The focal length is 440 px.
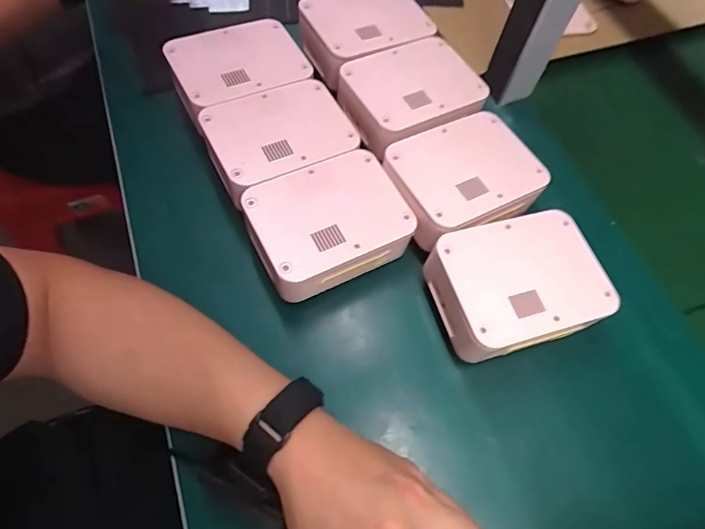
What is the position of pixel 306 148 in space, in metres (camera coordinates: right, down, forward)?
(-0.041, -0.104, 0.398)

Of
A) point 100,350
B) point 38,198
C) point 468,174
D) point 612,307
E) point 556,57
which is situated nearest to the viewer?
point 100,350

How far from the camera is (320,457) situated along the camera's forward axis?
27.6 cm

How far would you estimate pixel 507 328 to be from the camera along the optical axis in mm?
324

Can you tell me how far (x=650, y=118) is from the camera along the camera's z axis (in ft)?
1.647

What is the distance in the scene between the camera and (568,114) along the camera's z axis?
0.473 metres

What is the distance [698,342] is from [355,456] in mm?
332

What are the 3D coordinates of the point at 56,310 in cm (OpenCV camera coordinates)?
(-20.0, 3.1, 30.0)

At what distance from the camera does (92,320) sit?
306 mm

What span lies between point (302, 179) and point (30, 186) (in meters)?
0.583

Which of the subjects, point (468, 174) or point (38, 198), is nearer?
point (468, 174)

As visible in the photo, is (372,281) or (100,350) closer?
(100,350)

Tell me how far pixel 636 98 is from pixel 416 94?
279 mm

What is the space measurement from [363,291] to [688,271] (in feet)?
1.015

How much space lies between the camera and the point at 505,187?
1.245ft

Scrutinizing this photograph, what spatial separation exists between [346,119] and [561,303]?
0.253m

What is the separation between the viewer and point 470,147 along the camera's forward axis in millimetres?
397

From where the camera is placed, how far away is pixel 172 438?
1.129 feet

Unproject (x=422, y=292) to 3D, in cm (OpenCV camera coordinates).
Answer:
(6.4, 2.6, 41.0)

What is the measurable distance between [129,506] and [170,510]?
0.038 metres

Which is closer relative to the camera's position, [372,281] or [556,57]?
[372,281]

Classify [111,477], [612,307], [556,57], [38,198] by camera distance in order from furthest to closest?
[38,198] → [556,57] → [111,477] → [612,307]

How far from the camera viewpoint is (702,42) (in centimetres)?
56.3
